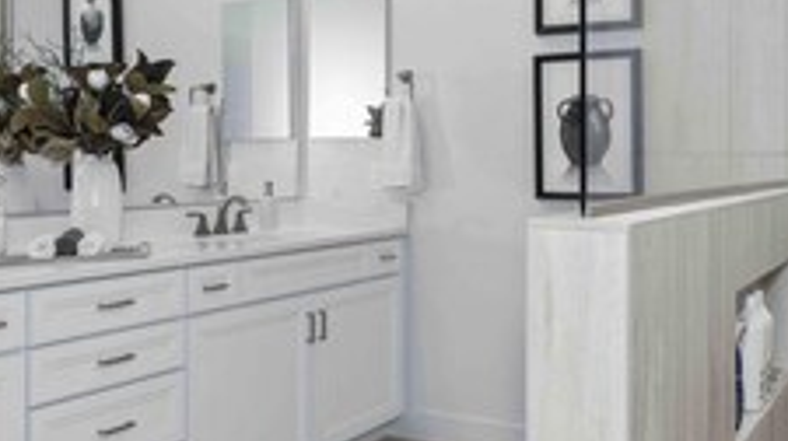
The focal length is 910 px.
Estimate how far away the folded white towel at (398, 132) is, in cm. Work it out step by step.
Edges: (399, 86), (397, 190)
Actual size ~ 40.8 cm
Apparent size = sqrt((399 - 397)**2 + (190 - 86)**2) = 104 px
Distance from the camera = focal length * actual size / apparent size = 910 * 40.8 / 104 = 357.0 cm
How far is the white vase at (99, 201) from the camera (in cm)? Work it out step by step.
Edges: (98, 155), (95, 249)
Actual size ~ 29.6 cm
Apparent size = sqrt((98 - 95)**2 + (249 - 155)**2) = 94 px
Distance from the camera = focal length * actual size / apparent size = 910 * 29.6 / 94 = 286.6 cm
